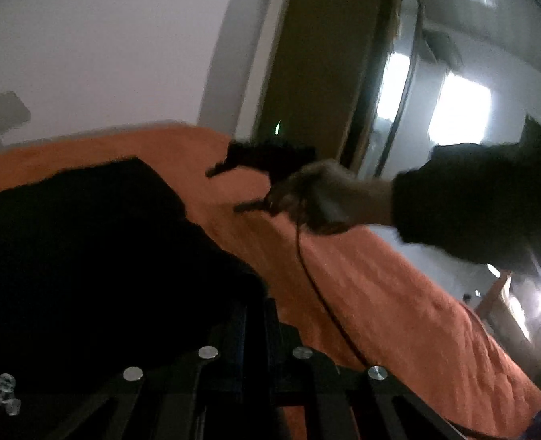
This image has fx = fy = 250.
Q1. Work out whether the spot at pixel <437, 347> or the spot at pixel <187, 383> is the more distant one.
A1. The spot at pixel <437, 347>.

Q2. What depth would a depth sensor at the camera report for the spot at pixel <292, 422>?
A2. 18.5 cm.

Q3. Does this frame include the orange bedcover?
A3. Yes.

